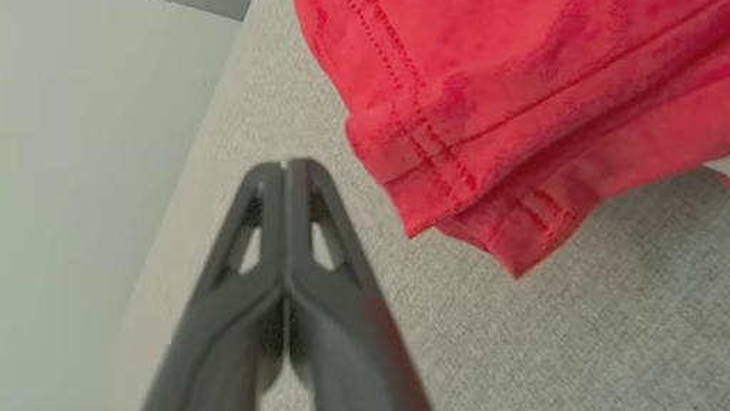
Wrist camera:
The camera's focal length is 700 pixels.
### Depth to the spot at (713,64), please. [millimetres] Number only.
127

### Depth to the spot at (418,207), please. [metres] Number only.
0.153

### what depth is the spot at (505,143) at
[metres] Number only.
0.141

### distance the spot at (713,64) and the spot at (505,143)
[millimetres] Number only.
37

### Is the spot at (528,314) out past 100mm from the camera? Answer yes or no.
yes

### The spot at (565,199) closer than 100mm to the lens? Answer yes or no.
no

